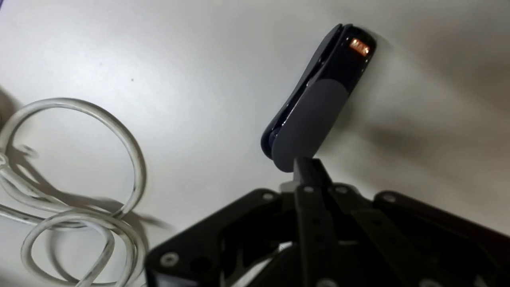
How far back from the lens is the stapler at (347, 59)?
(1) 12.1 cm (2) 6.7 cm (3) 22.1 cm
(3) 22.1 cm

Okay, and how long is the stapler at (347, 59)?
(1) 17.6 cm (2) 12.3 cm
(2) 12.3 cm

